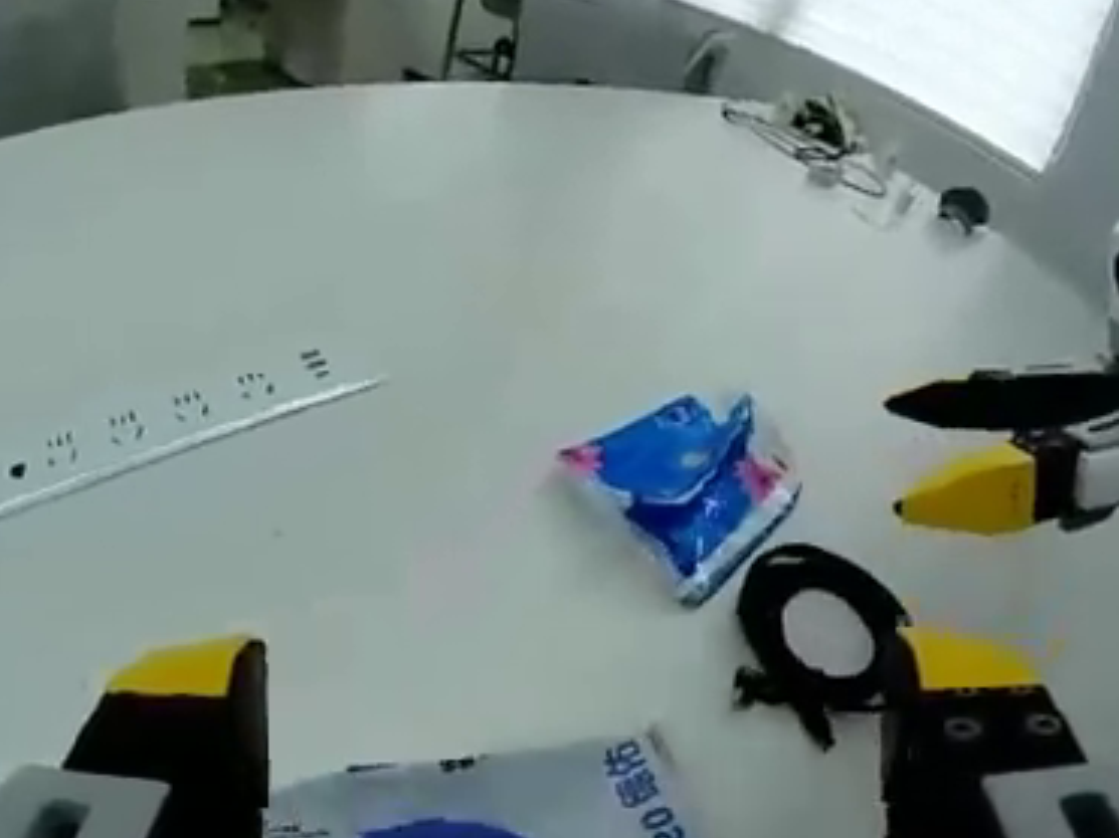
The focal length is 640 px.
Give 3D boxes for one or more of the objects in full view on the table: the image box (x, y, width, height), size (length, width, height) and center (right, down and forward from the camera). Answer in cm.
- white and blue package: [558, 395, 241, 211], [14.3, 11.0, 3.4], [8.1, 3.1, 36.5] cm

